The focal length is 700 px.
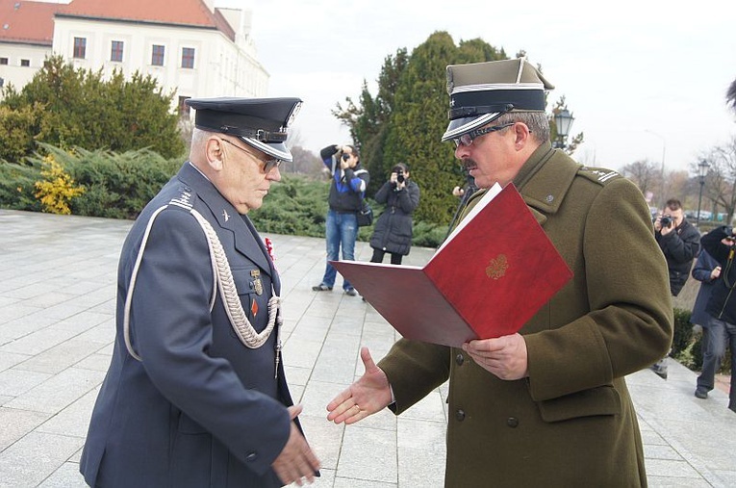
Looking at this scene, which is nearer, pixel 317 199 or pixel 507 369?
pixel 507 369

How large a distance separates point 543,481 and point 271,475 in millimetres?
797

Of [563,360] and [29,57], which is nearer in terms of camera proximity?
[563,360]

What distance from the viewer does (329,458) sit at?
167 inches

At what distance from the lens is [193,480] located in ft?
6.23

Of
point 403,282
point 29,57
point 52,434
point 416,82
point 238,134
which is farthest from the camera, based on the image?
point 29,57

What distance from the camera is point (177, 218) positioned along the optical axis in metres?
1.84

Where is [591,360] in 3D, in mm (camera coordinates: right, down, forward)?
(596, 311, 1866)

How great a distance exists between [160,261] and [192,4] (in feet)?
200

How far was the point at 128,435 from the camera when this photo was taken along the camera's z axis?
1854 millimetres

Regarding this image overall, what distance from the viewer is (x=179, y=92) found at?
57.1 metres

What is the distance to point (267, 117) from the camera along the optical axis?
2168mm

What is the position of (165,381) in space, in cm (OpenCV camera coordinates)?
(-49, 33, 170)

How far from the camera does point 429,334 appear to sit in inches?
77.1

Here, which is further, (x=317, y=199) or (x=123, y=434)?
(x=317, y=199)

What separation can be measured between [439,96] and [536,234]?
1641 centimetres

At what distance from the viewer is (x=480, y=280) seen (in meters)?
1.65

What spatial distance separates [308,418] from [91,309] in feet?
12.1

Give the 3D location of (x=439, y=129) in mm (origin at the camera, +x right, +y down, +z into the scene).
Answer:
(1794, -2886, 17609)

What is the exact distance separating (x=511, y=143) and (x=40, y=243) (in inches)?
464

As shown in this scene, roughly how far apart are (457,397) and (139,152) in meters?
18.8

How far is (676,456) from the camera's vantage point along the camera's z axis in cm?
482

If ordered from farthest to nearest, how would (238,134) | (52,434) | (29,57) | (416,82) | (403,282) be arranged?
(29,57) → (416,82) → (52,434) → (238,134) → (403,282)
